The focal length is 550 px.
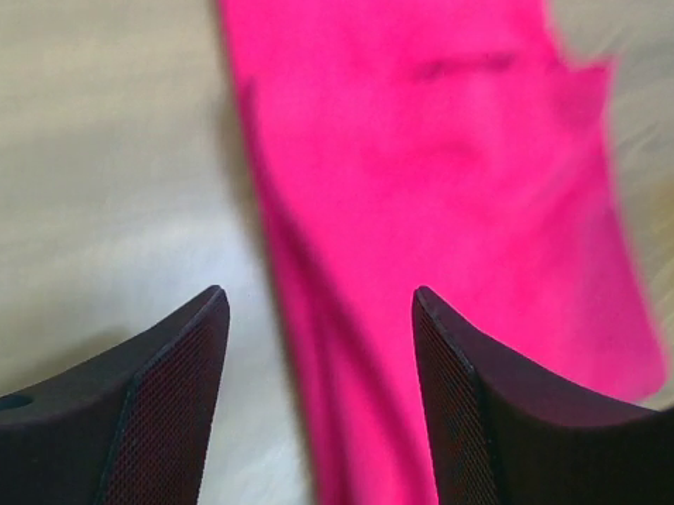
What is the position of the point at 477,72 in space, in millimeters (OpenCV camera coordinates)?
(77, -99, 299)

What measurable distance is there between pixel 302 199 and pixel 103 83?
0.281 ft

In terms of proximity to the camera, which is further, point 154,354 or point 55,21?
point 55,21

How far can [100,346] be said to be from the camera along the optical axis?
0.182m

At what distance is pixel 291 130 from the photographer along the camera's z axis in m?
0.231

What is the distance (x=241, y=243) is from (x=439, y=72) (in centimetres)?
14.2

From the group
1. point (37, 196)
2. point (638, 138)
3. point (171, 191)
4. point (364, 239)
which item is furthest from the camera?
point (638, 138)

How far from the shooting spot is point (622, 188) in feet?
1.204

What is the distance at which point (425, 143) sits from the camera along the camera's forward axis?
0.268 meters

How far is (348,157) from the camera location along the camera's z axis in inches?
9.65

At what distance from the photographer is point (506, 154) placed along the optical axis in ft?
0.990

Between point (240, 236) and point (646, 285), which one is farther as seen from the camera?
point (646, 285)

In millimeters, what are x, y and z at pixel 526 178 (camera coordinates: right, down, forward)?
(105, -41, 302)

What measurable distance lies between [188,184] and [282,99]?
0.186 feet

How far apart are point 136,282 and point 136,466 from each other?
4.59 inches

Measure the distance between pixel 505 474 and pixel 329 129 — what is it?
198 millimetres

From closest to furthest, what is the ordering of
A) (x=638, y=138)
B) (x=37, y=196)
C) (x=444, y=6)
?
(x=37, y=196)
(x=444, y=6)
(x=638, y=138)

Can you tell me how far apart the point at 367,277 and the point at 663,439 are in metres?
0.186

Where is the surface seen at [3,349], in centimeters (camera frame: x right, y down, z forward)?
(-10.1, 2.9, 16.7)

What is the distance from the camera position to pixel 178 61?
0.213 metres

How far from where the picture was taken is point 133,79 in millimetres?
202

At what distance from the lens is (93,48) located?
196 millimetres

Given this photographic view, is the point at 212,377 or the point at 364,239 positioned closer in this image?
the point at 212,377
